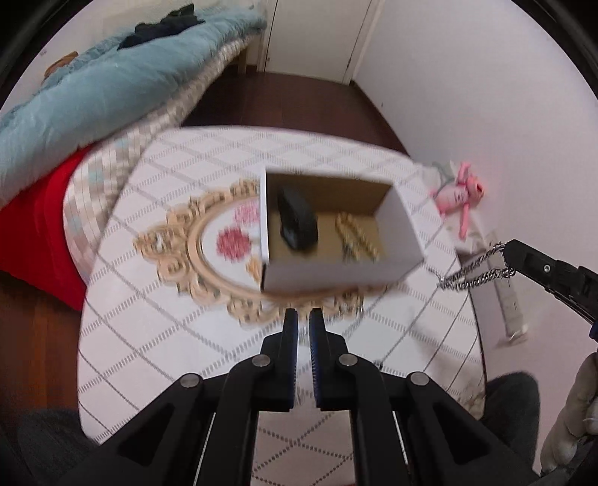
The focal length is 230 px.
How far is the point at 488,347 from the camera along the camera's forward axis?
0.593 m

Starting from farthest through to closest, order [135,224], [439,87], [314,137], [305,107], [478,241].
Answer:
[305,107], [439,87], [478,241], [314,137], [135,224]

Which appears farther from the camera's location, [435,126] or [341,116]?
[341,116]

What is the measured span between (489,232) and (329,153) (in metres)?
0.727

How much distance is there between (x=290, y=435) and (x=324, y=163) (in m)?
0.393

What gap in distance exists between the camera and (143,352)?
17.8 centimetres

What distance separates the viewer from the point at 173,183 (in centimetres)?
29.8

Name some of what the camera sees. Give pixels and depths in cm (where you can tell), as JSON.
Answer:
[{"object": "black bracelet", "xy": [298, 221]}, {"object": "silver chain", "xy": [475, 272]}, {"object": "ornate gold-framed oval tray", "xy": [221, 278], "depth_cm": 24.3}, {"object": "white cardboard box", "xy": [337, 268], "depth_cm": 21.3}, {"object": "gold chain", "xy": [358, 238]}, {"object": "blue quilt", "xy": [104, 89]}]

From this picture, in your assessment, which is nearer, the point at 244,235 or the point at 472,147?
the point at 244,235

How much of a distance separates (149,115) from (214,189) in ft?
0.987

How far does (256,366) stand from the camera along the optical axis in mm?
71

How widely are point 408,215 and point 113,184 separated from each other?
0.444m

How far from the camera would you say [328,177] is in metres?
0.264

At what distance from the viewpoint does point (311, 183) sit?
10.61 inches

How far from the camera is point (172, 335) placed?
0.197 m

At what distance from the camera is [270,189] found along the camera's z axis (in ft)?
0.881

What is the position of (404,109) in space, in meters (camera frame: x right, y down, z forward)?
(0.653, -0.847, 1.161)

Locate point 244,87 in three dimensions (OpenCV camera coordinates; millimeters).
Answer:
(-424, -1215, 1465)
